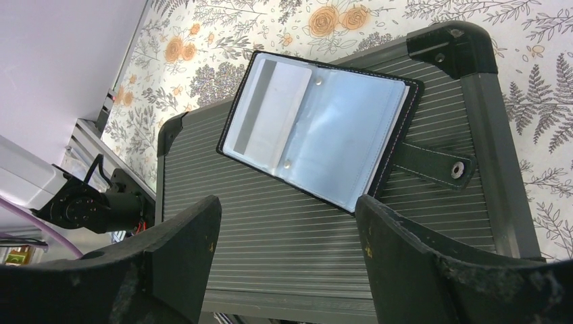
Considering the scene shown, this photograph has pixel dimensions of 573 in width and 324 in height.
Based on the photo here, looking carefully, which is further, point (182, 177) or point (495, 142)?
point (182, 177)

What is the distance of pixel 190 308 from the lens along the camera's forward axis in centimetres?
10.5

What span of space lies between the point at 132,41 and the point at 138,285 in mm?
666

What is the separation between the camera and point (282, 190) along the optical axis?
0.792 feet

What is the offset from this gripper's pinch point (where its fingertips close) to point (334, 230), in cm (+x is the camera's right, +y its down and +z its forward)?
(3.4, 3.0, 6.5)

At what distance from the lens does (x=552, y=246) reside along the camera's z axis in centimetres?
23.3

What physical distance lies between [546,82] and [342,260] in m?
0.230

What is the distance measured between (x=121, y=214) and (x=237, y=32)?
32.7 cm

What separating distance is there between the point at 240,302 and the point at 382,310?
0.174 m

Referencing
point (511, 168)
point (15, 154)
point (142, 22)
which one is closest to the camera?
point (511, 168)

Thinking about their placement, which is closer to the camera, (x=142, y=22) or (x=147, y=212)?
(x=147, y=212)

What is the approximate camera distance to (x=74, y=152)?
0.639 meters

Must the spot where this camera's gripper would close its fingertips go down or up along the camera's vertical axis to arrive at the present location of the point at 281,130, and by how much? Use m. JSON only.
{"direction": "up", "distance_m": 0.047}

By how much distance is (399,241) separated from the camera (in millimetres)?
90

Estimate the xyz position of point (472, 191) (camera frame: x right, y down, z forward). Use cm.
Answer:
(11.0, 1.6, 17.5)

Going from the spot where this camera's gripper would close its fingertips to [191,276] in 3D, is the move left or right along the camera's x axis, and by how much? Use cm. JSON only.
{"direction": "left", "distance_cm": 3.5}

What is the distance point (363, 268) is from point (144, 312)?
6.25 inches

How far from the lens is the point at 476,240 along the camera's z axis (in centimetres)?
17.1

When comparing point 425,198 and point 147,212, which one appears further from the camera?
point 147,212

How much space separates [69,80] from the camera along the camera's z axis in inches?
23.58

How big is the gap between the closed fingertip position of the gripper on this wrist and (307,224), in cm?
8.3

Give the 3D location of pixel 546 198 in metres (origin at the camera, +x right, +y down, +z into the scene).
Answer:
(0.212, 0.027, 0.238)

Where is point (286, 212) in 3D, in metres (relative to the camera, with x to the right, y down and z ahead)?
(-0.002, 0.038, 0.237)

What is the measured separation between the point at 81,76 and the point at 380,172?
2.225 ft

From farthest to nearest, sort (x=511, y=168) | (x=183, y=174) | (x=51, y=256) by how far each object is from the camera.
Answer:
(x=51, y=256), (x=183, y=174), (x=511, y=168)

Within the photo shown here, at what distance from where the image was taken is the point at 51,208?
368mm

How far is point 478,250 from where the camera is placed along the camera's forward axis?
0.254 ft
